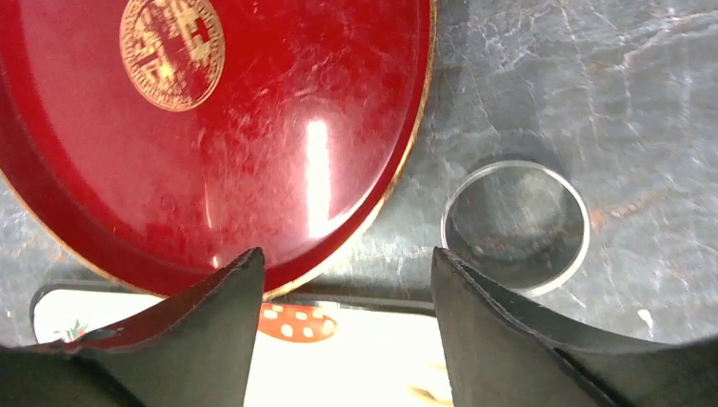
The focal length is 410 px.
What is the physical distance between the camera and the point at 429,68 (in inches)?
7.49

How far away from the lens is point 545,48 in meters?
0.186

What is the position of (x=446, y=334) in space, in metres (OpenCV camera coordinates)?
(0.027, 0.040, 0.125)

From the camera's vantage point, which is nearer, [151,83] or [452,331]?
[452,331]

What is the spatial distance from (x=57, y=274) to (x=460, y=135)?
12.79 inches

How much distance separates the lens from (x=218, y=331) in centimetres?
9.6

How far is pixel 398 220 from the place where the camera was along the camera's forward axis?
0.743ft

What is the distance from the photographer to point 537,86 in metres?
0.191

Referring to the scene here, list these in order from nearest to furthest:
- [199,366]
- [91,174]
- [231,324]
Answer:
[199,366] < [231,324] < [91,174]

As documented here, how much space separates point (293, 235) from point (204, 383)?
0.155m

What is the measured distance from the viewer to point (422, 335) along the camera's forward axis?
236mm

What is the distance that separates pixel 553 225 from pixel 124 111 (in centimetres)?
26.0

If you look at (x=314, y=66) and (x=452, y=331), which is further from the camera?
(x=314, y=66)

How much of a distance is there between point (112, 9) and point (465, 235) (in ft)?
0.797

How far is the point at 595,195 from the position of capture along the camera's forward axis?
0.196 metres

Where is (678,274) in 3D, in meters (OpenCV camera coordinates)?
(0.150, 0.033, 0.194)

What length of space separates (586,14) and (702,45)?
46 mm

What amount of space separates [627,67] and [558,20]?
0.036 metres

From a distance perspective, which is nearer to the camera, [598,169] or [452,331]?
[452,331]

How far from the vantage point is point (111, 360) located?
54 mm

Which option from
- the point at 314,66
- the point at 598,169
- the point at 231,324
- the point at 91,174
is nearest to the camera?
the point at 231,324

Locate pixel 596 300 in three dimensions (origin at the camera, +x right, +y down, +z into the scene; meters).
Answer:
(0.120, 0.049, 0.208)

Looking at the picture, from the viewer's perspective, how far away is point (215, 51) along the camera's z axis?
22.9cm
